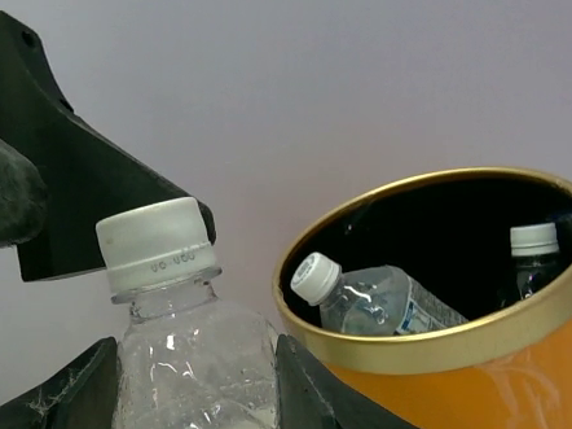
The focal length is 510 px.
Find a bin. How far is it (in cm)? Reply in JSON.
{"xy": [518, 373], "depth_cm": 28.4}
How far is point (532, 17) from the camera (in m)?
0.535
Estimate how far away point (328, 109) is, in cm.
54.5
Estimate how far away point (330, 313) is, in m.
0.325
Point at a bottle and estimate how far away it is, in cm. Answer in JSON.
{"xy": [374, 300], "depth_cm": 31.4}
